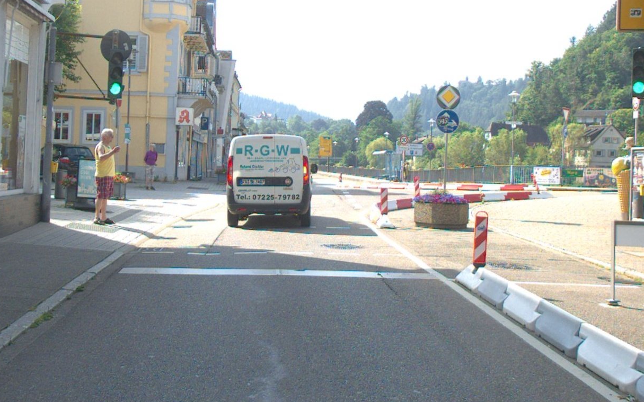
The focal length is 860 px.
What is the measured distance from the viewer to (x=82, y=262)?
36.4 ft

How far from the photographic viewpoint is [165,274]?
1046cm

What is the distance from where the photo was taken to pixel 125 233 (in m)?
15.1

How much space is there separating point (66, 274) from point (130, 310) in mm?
2140

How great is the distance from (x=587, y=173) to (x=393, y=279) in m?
31.6

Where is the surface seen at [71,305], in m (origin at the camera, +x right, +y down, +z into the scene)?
(-2.46, 0.99, 8.33)

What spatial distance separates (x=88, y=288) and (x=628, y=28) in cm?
1120

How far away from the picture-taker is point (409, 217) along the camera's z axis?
21.1 metres

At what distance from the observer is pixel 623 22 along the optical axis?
15.9 metres

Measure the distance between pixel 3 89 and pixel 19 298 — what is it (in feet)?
17.9

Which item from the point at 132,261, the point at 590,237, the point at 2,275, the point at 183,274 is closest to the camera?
the point at 2,275

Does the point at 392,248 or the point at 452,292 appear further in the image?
the point at 392,248

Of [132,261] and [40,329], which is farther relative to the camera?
[132,261]

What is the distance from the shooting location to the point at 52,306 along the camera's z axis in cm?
803

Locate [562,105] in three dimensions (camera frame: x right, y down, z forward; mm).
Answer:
(11037, -4232, 39962)

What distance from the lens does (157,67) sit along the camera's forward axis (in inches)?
1606

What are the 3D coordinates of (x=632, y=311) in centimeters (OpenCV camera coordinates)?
(310, 105, 888)

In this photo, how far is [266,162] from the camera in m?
17.2

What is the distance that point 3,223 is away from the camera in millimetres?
12962

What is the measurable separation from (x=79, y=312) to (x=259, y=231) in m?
8.55

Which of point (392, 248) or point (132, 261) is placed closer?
point (132, 261)

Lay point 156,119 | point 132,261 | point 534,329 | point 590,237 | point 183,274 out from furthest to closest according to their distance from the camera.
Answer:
point 156,119, point 590,237, point 132,261, point 183,274, point 534,329

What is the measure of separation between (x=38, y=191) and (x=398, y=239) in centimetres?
656
